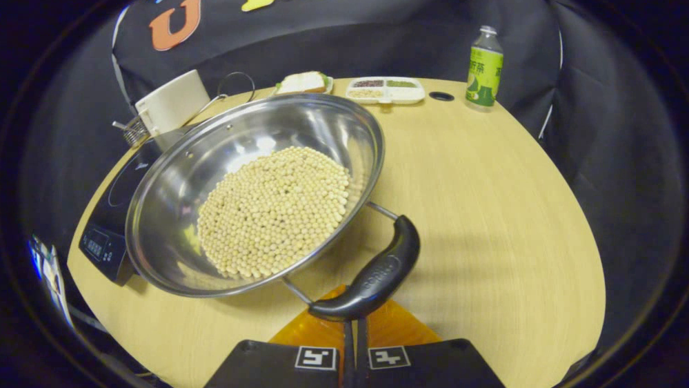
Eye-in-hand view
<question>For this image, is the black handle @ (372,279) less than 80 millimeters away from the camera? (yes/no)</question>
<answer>No</answer>
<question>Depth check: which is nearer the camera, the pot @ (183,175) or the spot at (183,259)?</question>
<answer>The spot at (183,259)</answer>
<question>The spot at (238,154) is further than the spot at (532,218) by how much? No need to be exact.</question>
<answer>Roughly 107 millimeters</answer>
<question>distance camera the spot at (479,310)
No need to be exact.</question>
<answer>Roughly 131 millimeters</answer>
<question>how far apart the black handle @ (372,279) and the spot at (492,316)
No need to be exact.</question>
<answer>Roughly 126 millimeters</answer>
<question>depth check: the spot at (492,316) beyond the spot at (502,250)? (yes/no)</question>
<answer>No</answer>
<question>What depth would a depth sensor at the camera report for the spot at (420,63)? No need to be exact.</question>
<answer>Roughly 567 millimeters</answer>
